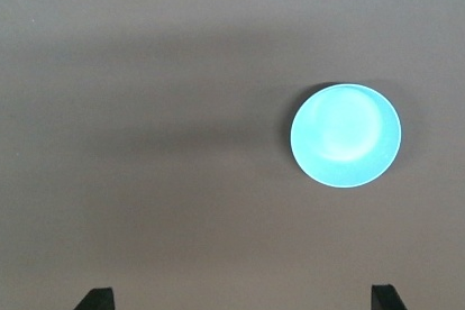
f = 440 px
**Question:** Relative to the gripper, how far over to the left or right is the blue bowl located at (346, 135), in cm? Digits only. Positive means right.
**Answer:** 10.3

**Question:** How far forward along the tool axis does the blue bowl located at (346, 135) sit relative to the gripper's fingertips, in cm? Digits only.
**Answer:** 35.9

